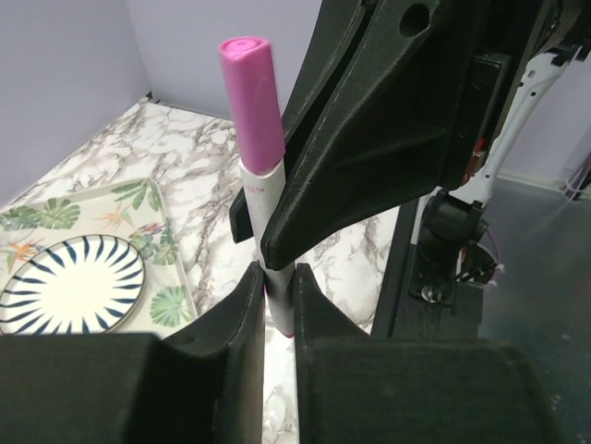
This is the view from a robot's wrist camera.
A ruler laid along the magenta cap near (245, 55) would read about 1.4 in.
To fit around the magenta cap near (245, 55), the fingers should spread 0.5 in.
